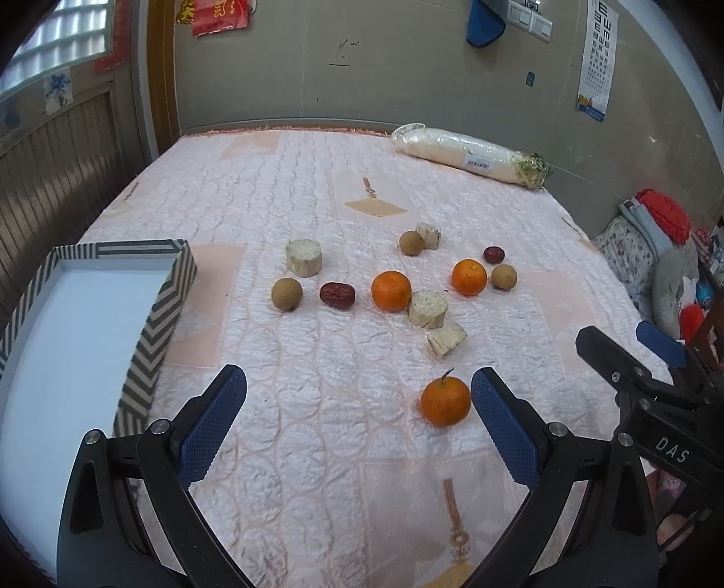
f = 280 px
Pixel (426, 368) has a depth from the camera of 19.4cm.
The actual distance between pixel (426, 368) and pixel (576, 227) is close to 46.8cm.
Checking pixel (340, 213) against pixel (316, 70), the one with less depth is pixel (340, 213).
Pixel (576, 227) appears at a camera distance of 40.6cm.
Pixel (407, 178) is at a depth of 40.5cm.
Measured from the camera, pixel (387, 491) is 13.5cm away.
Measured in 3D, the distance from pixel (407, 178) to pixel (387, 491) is 40.7cm.
